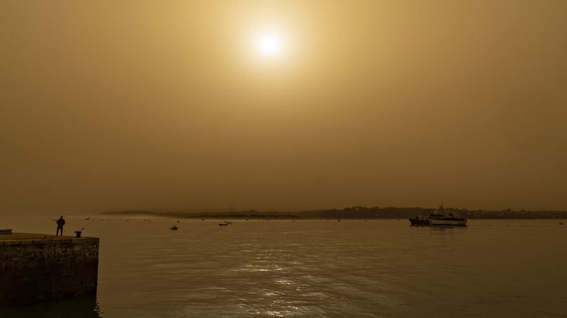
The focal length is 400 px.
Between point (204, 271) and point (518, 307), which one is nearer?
point (518, 307)

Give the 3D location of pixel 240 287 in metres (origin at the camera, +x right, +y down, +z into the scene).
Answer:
(-3.27, 9.85, 30.36)

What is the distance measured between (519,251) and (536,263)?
17.9 m

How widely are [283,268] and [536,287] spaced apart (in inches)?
888

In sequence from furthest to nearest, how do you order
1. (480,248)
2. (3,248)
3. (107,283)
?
(480,248) > (107,283) > (3,248)

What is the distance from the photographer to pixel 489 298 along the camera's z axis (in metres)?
27.8

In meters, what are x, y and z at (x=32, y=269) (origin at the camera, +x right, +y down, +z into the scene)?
(-14.05, 6.18, 22.20)

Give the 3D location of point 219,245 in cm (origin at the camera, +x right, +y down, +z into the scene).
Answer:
(-1187, 1591, 7319)

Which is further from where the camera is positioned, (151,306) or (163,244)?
(163,244)

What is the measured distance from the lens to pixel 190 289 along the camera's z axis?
2928 cm

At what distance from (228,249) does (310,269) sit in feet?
86.7

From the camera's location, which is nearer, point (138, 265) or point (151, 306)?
point (151, 306)

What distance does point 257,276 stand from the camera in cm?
3606

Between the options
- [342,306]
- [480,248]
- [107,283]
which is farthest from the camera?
[480,248]

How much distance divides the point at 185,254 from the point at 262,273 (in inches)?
775

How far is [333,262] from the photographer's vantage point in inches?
1825

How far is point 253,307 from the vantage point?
24.1 meters

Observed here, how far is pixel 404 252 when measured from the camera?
6006cm

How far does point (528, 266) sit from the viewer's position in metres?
45.7

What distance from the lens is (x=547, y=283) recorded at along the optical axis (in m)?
34.1

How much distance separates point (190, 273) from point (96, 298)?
37.3ft

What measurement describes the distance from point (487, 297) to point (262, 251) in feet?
124

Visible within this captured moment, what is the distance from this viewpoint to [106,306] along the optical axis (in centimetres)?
2405
